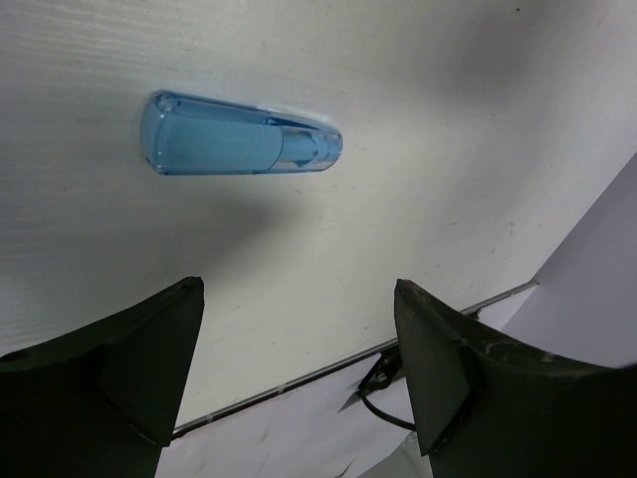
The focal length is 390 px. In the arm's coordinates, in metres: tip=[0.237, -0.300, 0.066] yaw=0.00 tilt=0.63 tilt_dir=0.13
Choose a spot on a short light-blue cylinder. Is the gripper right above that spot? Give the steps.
Short light-blue cylinder: pixel (239, 147)
Where the gripper would land: (233, 212)
Offset right in the picture ≈ 0.002 m
Offset up in the picture ≈ 0.040 m
Picture right, in the arm's axes = (cos(yaw), sin(yaw)) = (cos(0.00), sin(0.00)) = (1.000, 0.000)
Picture up, in the arm's axes = (-sin(yaw), cos(yaw)) = (0.000, 1.000)
Move = offset right × picture right + offset up × picture up = 0.002 × (1.000, 0.000) + 0.040 × (0.000, 1.000) = (0.002, 0.040) m
Goal = tip + move = (0.237, -0.300) + (0.002, 0.040) = (0.239, -0.260) m
Length of the move = √(0.002² + 0.040²) = 0.040 m
Lined up (within 0.02 m)? 0.040 ≥ 0.02, so no
